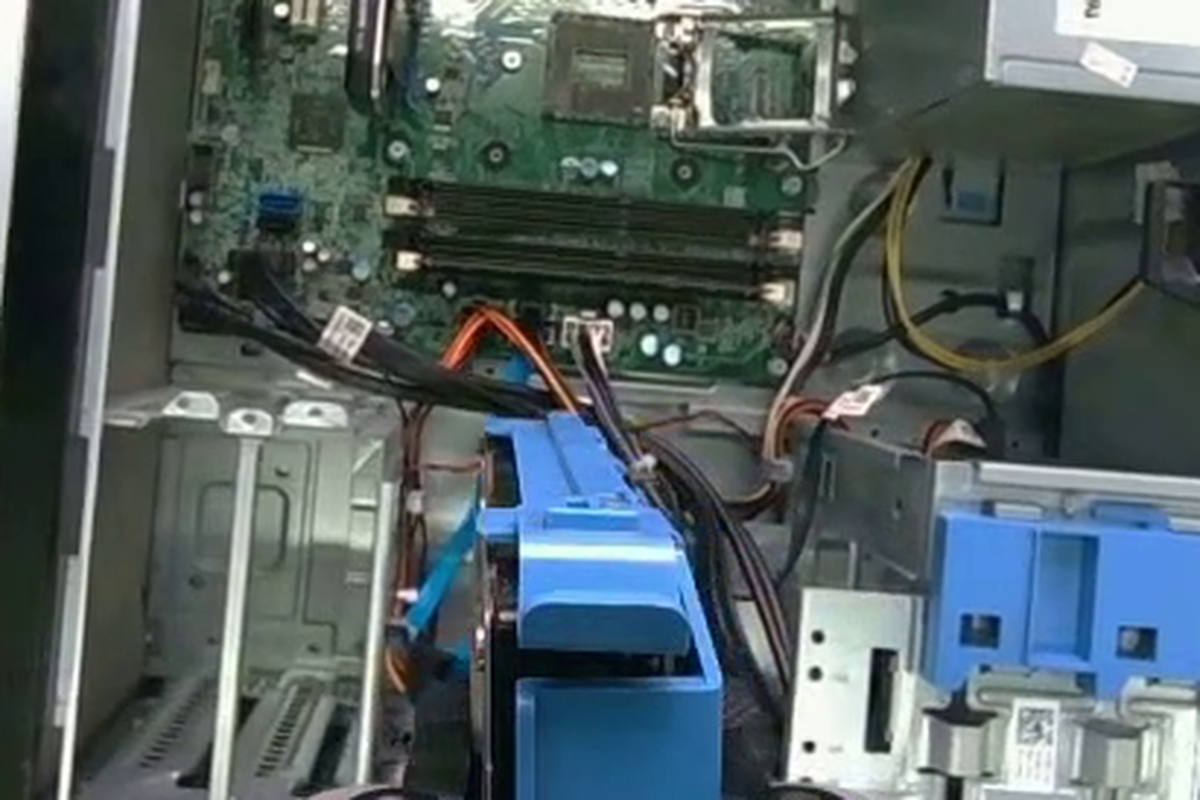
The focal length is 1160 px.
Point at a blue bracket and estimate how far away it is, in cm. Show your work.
Position in the image: (1108, 597)
Edge pixels: (1080, 681), (1086, 517)
Apparent size = sqrt((1086 - 1080)^2 + (681 - 517)^2) = 164 px
Actual size ≈ 4.3 cm
Distance from the camera = focal length * actual size / apparent size = 1160 * 4.3 / 164 = 30.4 cm
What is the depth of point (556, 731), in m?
0.12
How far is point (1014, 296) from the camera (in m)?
0.47
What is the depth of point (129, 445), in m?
0.42
